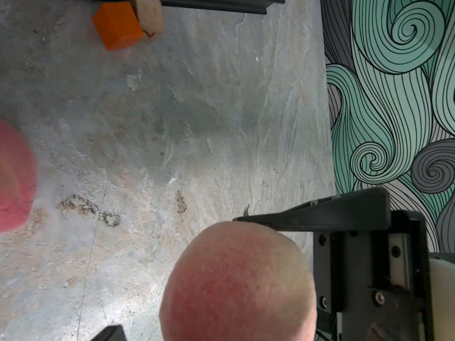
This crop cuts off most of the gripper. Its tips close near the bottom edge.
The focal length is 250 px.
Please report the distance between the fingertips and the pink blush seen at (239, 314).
The Euclidean distance from the gripper fingertips to the pink blush seen at (239, 314) is 8 mm.

